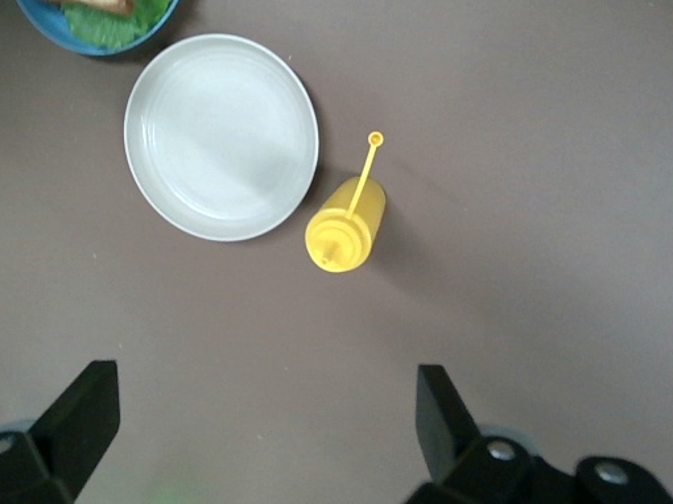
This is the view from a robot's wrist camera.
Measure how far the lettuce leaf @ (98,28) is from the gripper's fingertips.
~0.434 meters

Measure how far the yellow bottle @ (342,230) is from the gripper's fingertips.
~0.198 meters

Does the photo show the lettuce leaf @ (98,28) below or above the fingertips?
above

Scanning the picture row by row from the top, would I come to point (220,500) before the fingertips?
no

